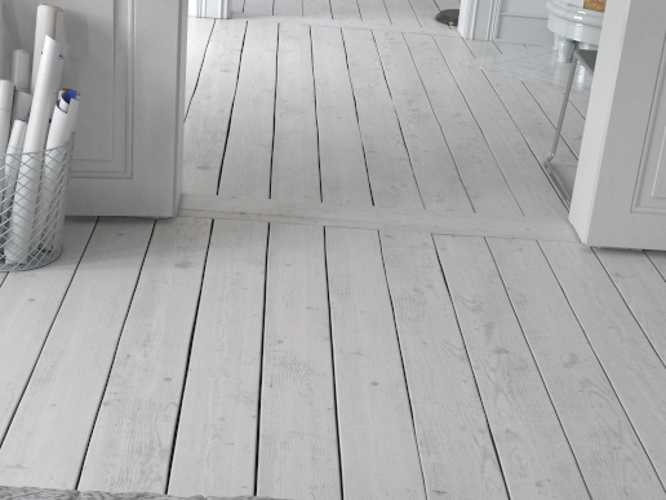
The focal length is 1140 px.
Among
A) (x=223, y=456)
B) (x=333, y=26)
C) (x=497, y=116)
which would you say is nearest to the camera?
(x=223, y=456)

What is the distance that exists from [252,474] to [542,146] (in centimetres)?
268

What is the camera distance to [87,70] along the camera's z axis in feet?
10.9

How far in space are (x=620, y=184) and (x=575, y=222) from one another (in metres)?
0.30

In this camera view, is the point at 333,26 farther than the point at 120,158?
Yes

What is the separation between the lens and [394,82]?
5411 millimetres

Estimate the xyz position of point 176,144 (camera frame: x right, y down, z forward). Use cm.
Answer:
(-48, -32, 351)

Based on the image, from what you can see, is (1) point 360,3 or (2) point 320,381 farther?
(1) point 360,3

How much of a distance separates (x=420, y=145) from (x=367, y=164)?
35 centimetres

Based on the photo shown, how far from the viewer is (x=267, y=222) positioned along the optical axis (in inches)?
143

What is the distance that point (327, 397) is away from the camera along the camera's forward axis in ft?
8.74

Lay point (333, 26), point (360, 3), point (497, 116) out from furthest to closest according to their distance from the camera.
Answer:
point (360, 3) > point (333, 26) > point (497, 116)

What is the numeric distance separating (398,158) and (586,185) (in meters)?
0.89

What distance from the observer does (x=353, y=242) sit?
3.54 metres

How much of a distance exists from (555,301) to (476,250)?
1.28 ft

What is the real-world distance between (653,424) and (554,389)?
251 millimetres

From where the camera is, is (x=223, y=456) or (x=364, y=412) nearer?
(x=223, y=456)

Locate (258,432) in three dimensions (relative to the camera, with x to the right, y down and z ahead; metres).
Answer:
(-0.16, 0.40, 2.54)

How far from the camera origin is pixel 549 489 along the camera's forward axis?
2.37m

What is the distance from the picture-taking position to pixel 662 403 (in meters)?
2.76

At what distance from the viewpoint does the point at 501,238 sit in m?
3.68

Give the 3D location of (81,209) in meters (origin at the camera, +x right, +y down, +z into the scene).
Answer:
(-0.76, -0.12, 3.48)

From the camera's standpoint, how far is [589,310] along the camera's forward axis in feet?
10.6
